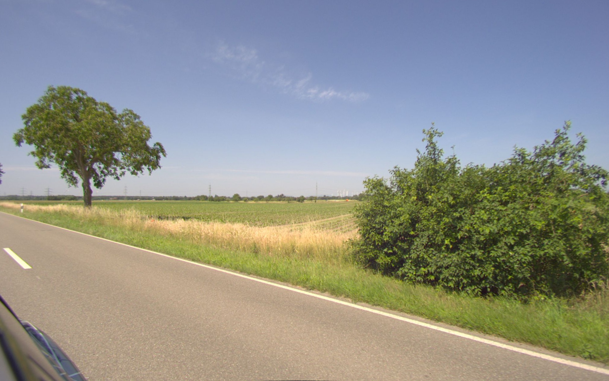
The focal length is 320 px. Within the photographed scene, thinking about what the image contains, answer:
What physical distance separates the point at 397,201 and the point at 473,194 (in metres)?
1.52

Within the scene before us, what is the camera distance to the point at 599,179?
14.6ft

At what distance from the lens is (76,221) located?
18.5 meters

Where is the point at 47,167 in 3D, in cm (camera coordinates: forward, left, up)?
(2931, 2337, 195)

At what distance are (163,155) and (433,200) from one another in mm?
28725

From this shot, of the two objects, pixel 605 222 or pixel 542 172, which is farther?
pixel 542 172

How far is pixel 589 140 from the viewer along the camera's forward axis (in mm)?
5108

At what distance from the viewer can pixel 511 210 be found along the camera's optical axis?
5101mm

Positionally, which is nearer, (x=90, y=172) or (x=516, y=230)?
(x=516, y=230)

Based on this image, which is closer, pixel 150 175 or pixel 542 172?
pixel 542 172

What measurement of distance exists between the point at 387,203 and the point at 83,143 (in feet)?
86.8

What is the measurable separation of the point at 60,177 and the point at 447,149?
36.2 m

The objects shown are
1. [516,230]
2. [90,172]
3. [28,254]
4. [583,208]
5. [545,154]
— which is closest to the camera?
[583,208]

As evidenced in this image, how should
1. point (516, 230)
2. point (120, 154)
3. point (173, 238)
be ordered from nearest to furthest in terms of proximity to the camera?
point (516, 230)
point (173, 238)
point (120, 154)

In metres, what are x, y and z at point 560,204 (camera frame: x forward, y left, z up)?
(5.39, -4.44, -0.25)

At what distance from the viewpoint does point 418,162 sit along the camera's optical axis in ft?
20.9

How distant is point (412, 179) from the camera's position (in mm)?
7148

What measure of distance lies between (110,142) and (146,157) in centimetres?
341

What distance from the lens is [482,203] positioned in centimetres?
559

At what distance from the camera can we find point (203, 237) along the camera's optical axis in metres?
11.0

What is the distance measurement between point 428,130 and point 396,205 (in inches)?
70.3

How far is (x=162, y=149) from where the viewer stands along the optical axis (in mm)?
30061

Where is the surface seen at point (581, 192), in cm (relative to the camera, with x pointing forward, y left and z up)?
(479, -426, -4)
